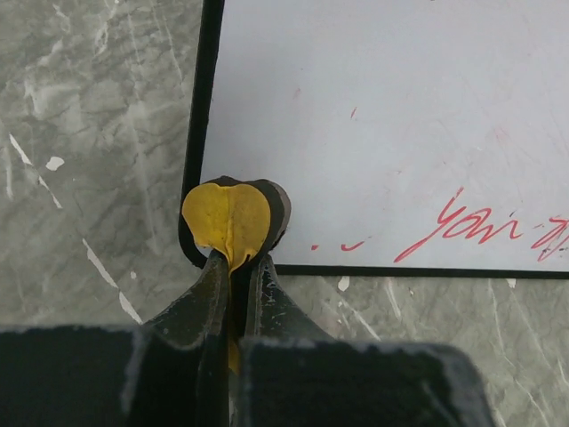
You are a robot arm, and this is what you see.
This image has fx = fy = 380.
distance from camera to the spot at column 12, row 32?
Options: 3.4 inches | 7.0 inches
7.0 inches

Could you check if the spot at column 234, row 197 is closer to the camera than 3 inches?
Options: No | Yes
No

Is distance camera to the spot at column 221, row 268 smaller than 3 inches?
Options: Yes | No
No

Pick the farther one: the spot at column 258, row 25 or the spot at column 5, row 173.
Options: the spot at column 258, row 25 | the spot at column 5, row 173
the spot at column 5, row 173

